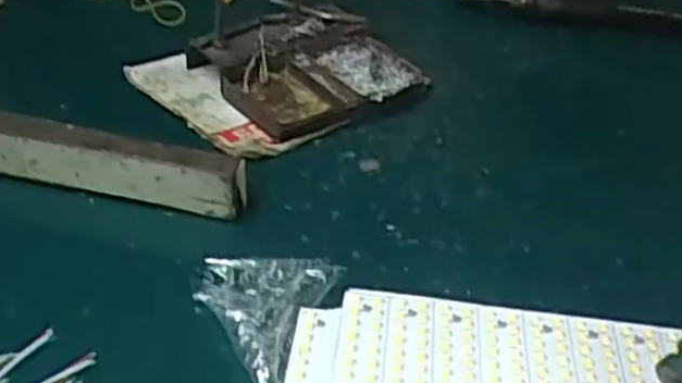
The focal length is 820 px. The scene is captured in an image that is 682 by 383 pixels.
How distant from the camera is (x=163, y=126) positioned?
46.5 centimetres

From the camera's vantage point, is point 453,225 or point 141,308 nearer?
point 141,308

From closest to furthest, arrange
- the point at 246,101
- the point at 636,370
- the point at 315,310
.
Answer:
the point at 636,370 < the point at 315,310 < the point at 246,101

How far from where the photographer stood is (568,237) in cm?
40.8

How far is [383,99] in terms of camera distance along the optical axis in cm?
48.1

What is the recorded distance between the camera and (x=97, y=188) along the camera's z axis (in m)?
0.400

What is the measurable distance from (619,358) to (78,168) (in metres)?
0.259

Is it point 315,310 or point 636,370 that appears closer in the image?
point 636,370

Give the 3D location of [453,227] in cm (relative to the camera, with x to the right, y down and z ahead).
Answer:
(5.6, 1.8, 40.7)

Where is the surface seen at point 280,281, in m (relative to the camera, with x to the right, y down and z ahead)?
(-0.027, 0.040, 0.362)

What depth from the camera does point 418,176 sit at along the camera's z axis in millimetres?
437

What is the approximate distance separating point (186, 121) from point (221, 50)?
2.17 inches

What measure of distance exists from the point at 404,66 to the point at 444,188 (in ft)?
0.350

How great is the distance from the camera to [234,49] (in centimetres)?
49.8

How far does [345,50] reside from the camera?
0.526 meters

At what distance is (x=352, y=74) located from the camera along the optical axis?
0.504 meters

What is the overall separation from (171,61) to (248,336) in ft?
0.796

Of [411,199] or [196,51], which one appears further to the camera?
[196,51]

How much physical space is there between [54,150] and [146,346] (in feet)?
0.385

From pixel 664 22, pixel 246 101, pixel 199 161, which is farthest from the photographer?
pixel 664 22

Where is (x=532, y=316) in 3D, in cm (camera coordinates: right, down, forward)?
(7.8, 5.1, 33.1)

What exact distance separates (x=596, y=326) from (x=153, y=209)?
212 millimetres

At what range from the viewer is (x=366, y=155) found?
1.487 feet
